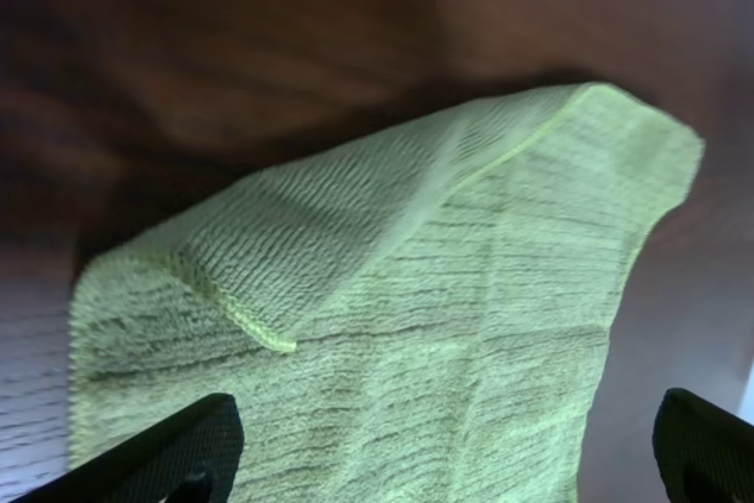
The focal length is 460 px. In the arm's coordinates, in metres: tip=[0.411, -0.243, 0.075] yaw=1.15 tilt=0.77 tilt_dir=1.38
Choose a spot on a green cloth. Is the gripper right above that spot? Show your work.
Green cloth: pixel (381, 292)
Going straight down, the gripper lands at: (272, 300)
Gap right in the picture ≈ 0.043 m
Gap up in the picture ≈ -0.008 m
Picture right, in the arm's axes = (cos(yaw), sin(yaw)) = (cos(1.15), sin(1.15)) = (0.408, 0.913)
Picture up, in the arm's axes = (-sin(yaw), cos(yaw)) = (-0.913, 0.408)
Move = gap right × picture right + gap up × picture up = 0.043 × (0.408, 0.913) + (-0.008) × (-0.913, 0.408) = (0.025, 0.036) m
Target = tip + move = (0.411, -0.243) + (0.025, 0.036) = (0.436, -0.207) m
Length of the move = √(0.025² + 0.036²) = 0.044 m
Lined up (within 0.02 m)? 0.044 ≥ 0.02, so no
